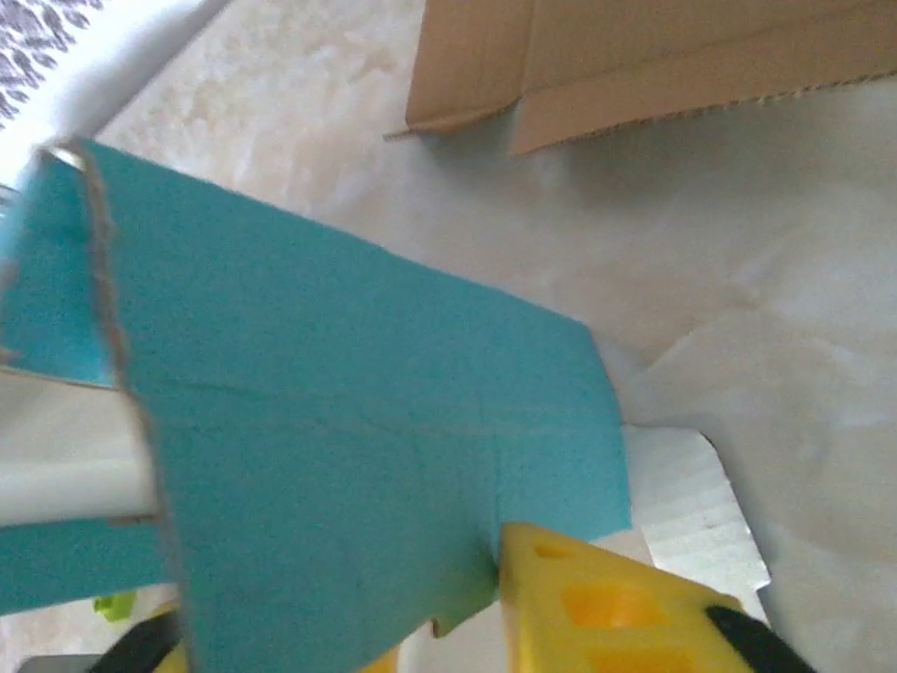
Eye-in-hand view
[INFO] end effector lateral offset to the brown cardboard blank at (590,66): Right 4 cm
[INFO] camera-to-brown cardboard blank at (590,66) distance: 17 cm
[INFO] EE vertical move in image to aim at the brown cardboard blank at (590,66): Up
